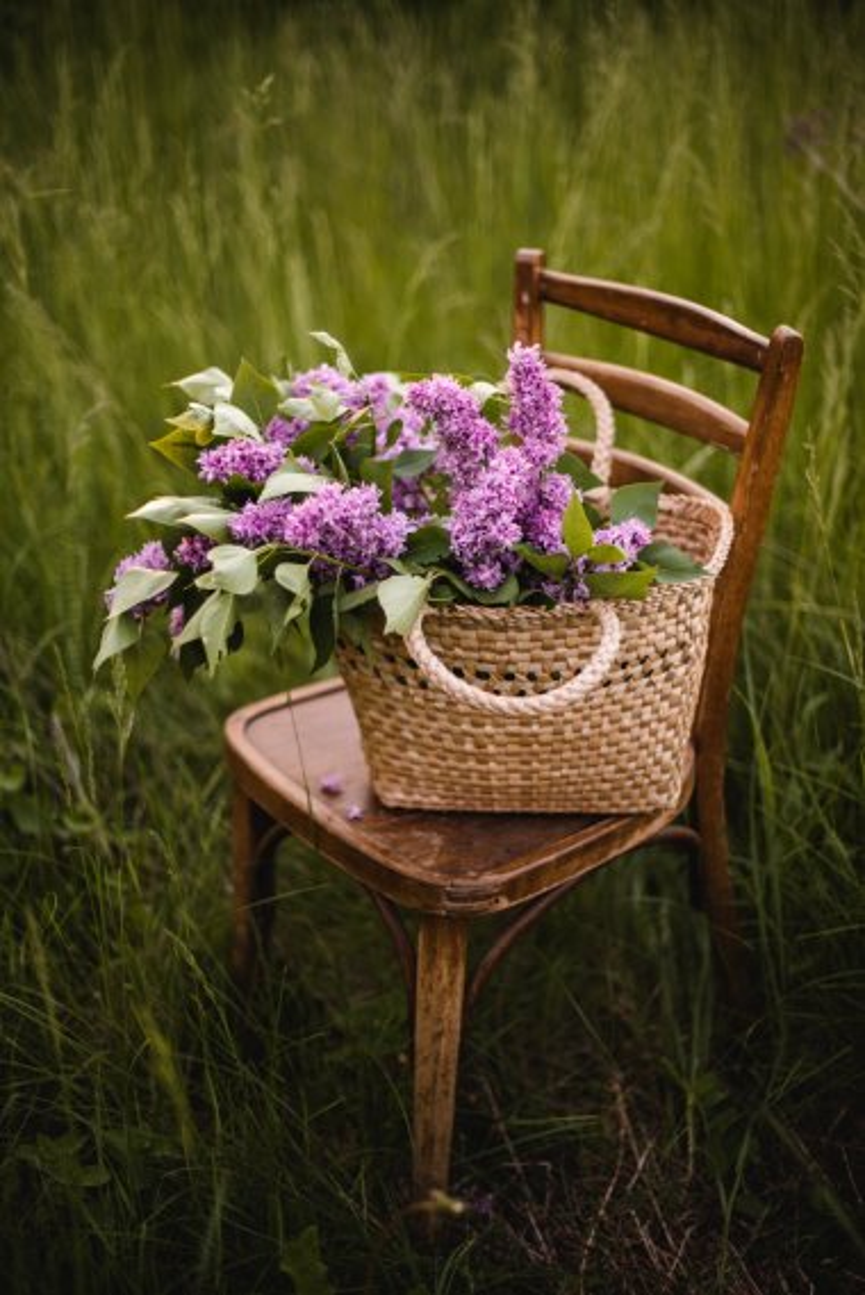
What is the true length of the chair seat, not its size in pixels?

Roughly 0.4 m at its longest.

How much length does the lilac bouquet have?

It comes to about 0.6 m.

The wooden chair — depth?

Looks like 2.0 m.

What depth would a depth sensor at the camera report for the chair seat?

2.0 m.

Estimate depth: the lilac bouquet.

Estimated at 1.8 m.

